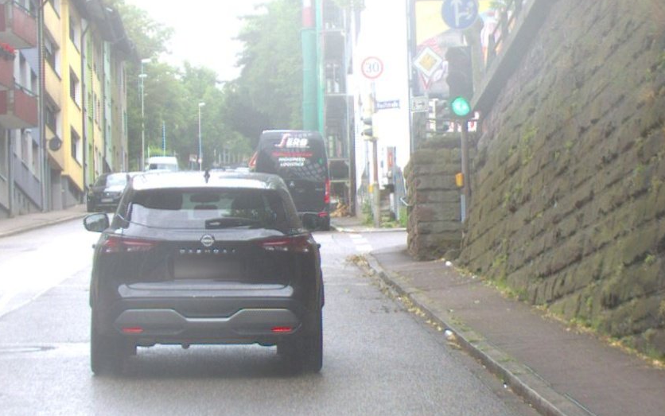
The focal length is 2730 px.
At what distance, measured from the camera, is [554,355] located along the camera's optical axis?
22171 millimetres

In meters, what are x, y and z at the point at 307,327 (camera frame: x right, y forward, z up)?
(-0.19, 20.37, -0.89)

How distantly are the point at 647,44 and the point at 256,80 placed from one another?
6102mm

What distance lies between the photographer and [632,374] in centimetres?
1996

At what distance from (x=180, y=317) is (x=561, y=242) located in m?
10.8

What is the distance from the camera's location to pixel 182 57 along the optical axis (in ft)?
66.6

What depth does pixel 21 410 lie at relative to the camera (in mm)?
18585

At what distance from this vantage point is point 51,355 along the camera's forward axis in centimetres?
2391

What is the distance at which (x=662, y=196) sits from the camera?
2278 cm

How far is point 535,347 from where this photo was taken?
76.6 ft

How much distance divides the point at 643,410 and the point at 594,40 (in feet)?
45.6

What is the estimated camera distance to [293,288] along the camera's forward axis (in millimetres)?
20433

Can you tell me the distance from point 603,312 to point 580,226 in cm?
365

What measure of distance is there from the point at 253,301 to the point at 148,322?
2.63 ft

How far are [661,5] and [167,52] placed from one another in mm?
4519

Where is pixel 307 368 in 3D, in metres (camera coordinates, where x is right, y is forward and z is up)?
(-0.19, 20.42, -1.20)

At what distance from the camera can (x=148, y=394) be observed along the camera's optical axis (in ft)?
66.5

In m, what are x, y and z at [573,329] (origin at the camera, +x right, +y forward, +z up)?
(2.28, 25.85, -1.15)
